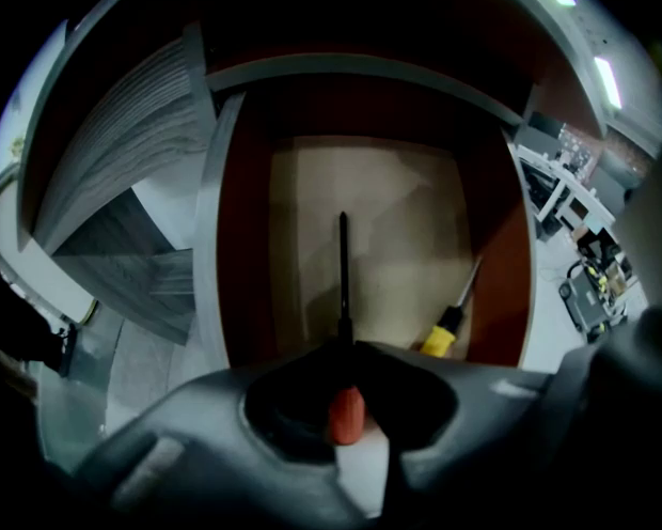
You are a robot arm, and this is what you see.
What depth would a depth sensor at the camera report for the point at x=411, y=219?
Approximately 10.7 centimeters
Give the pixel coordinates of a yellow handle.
x=442, y=340
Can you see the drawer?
Yes
